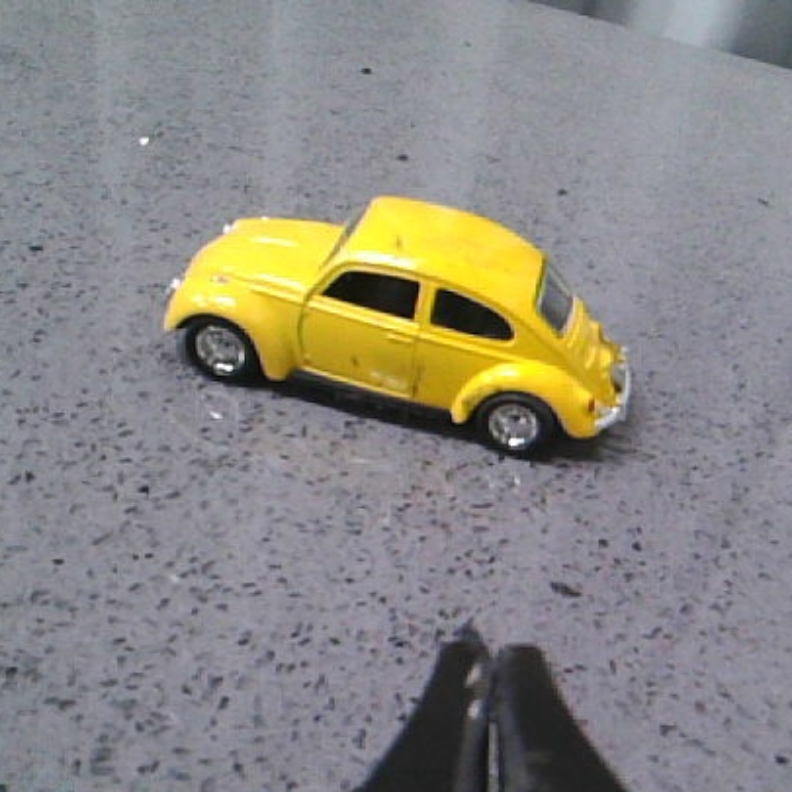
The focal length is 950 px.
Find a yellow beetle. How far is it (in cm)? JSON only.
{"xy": [421, 302], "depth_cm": 20.7}
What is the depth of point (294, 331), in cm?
21.3
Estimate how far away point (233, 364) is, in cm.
21.9
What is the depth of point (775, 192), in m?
0.400
